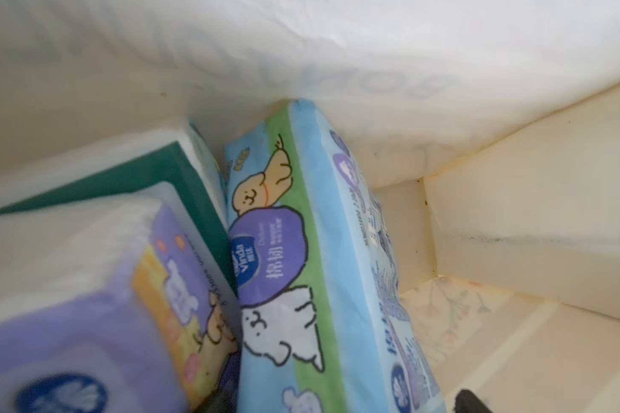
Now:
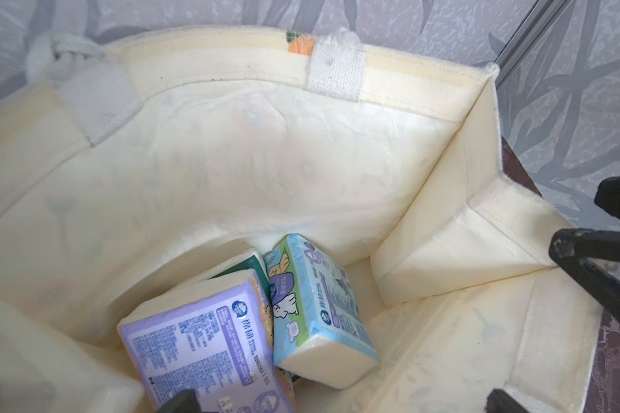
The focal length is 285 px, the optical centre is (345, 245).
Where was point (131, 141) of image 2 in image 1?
out of view
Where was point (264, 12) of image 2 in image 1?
out of view
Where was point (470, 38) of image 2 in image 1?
out of view
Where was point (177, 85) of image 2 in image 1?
out of view
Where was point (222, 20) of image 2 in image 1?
out of view
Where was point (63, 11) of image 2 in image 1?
out of view
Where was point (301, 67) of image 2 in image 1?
out of view
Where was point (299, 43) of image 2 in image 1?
out of view
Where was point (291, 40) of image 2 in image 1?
out of view
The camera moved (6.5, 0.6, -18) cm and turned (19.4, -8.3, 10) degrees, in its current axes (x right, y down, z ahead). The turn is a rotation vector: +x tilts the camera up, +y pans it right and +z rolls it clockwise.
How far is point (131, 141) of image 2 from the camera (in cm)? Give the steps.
Match in image 1: out of view, so can't triangulate
Depth by eye ≈ 16.6 cm
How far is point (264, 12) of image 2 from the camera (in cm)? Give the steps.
Match in image 1: out of view, so can't triangulate
Depth by eye ≈ 31.2 cm
